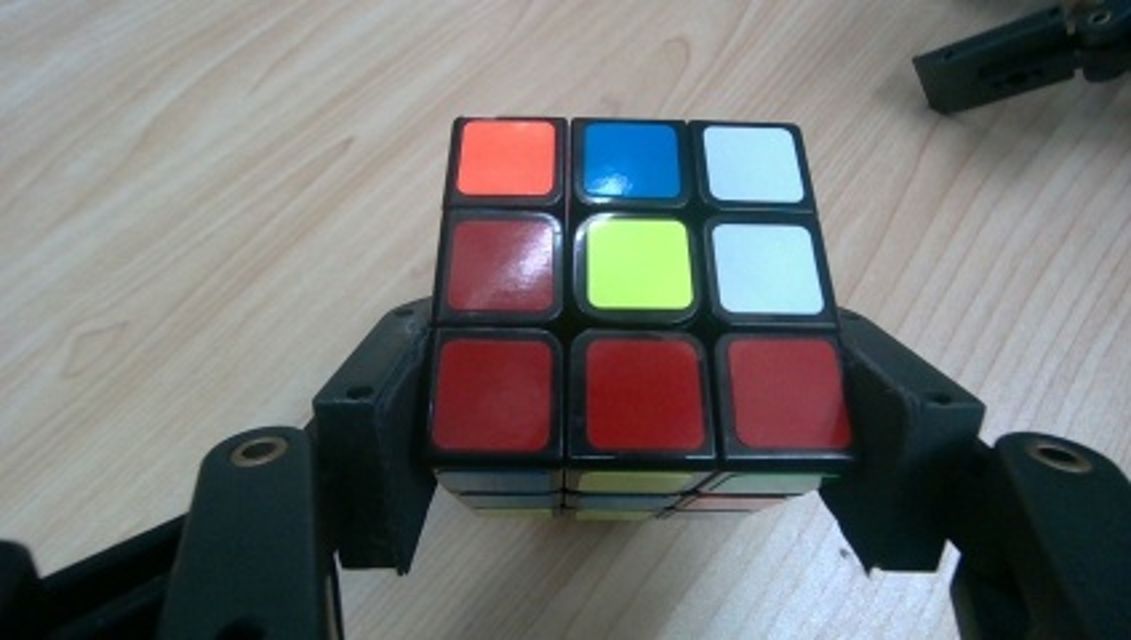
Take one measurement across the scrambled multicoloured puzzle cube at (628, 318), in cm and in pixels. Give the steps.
Actual span ~ 6.0 cm
Endpoints: (433, 318), (836, 318)
Apparent span = 836 - 433 = 403 px
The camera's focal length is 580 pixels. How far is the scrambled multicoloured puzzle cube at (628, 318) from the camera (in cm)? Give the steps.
Depth = focal length * actual span / apparent span = 580 * 6.0 / 403 = 8.6 cm
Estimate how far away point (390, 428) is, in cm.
7.3
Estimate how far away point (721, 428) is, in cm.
7.9
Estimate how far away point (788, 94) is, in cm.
21.2
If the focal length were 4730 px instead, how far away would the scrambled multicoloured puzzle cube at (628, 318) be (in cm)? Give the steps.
Depth = focal length * actual span / apparent span = 4730 * 6.0 / 403 = 70.4 cm
